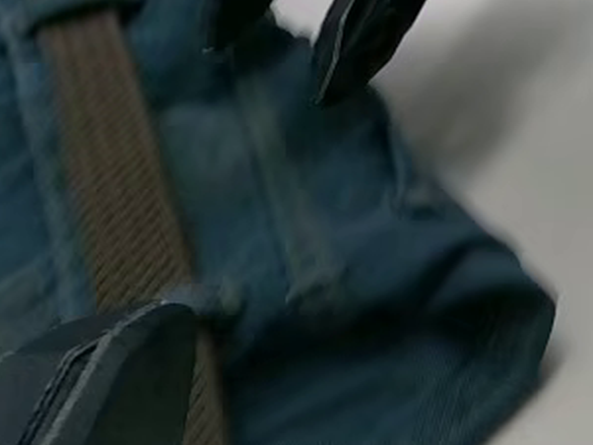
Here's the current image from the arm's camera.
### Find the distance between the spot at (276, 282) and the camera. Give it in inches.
Approximately 9.3 in.

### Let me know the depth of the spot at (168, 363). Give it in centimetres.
Close to 9.1 cm.

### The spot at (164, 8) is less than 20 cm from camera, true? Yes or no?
no

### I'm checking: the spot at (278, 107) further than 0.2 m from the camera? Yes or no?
yes

